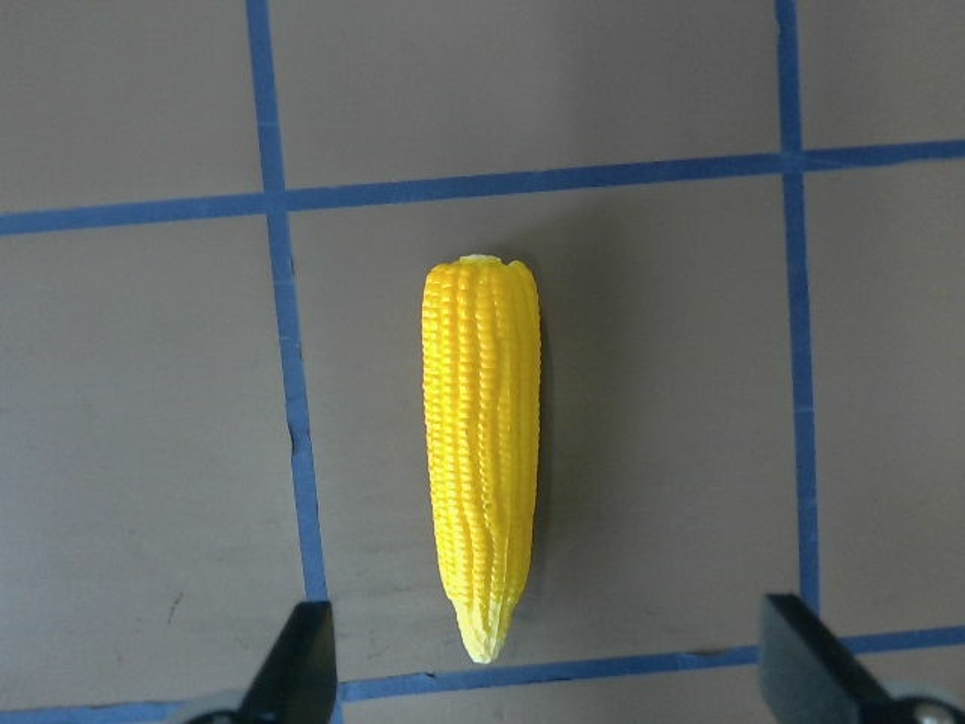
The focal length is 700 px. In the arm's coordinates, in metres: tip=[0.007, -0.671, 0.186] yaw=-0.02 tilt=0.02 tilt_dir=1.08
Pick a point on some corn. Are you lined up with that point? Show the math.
Corn: pixel (480, 308)
Going straight down, the gripper lands at: (513, 472)
Offset right in the image ≈ -0.013 m
Offset up in the image ≈ 0.070 m
Image right, in the arm's axes = (cos(yaw), sin(yaw)) = (cos(-0.02), sin(-0.02)) = (1.000, -0.020)
Image up, in the arm's axes = (-sin(yaw), cos(yaw)) = (0.020, 1.000)
Move = offset right · image right + offset up · image up = -0.013 · (1.000, -0.020) + 0.070 · (0.020, 1.000) = (-0.012, 0.070) m
Goal = tip + move = (0.007, -0.671) + (-0.012, 0.070) = (-0.005, -0.601) m
Distance to move = √((-0.012)² + 0.070²) = 0.071 m
Lined up (within 0.02 m)? 0.071 ≥ 0.02, so no
